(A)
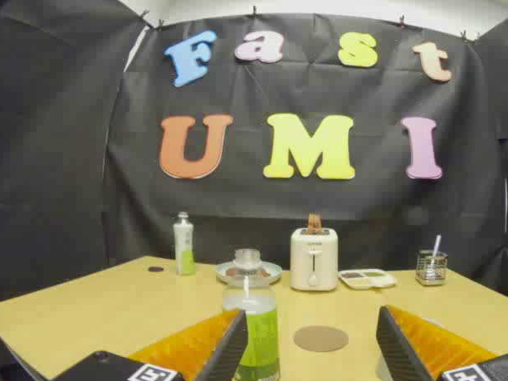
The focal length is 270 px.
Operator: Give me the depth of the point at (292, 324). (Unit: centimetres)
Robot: 43.6 cm
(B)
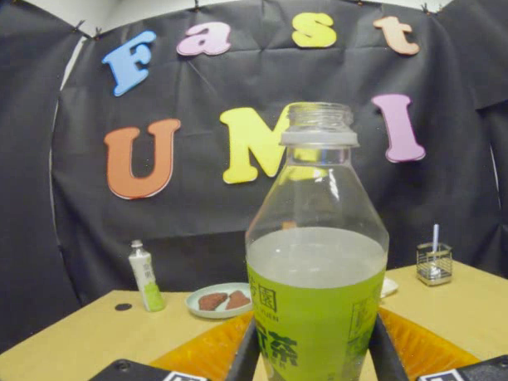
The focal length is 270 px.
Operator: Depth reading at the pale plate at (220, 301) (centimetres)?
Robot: 62.7 cm
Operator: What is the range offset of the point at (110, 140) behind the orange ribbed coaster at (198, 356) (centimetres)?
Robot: 82.0 cm
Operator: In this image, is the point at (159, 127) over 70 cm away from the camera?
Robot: yes
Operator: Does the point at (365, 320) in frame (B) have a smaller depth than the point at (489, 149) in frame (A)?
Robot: yes
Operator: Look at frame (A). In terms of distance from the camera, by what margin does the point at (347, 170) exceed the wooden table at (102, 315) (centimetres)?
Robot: 56.0 cm
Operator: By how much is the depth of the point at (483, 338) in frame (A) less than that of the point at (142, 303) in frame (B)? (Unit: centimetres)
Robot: 42.4 cm
